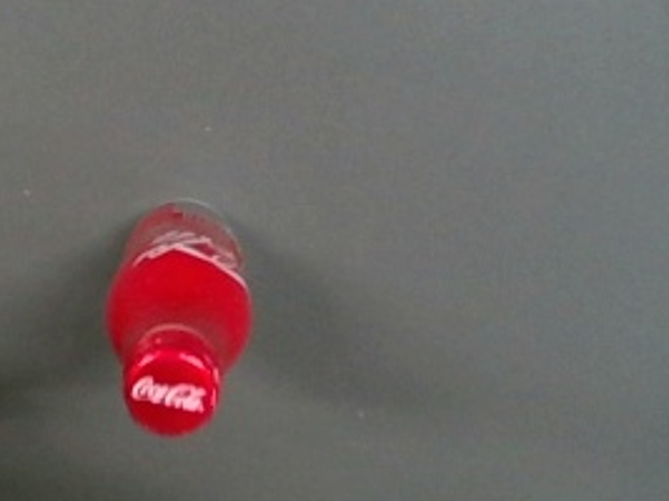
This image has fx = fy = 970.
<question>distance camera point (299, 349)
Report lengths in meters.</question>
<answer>0.463 m</answer>
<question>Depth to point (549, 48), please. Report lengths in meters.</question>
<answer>0.452 m</answer>
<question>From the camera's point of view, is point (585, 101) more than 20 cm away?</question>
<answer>yes</answer>
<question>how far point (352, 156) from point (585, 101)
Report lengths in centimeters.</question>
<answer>10.8 cm</answer>
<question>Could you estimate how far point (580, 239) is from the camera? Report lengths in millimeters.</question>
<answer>474 mm</answer>
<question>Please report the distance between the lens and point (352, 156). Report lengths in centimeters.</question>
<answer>44.8 cm</answer>
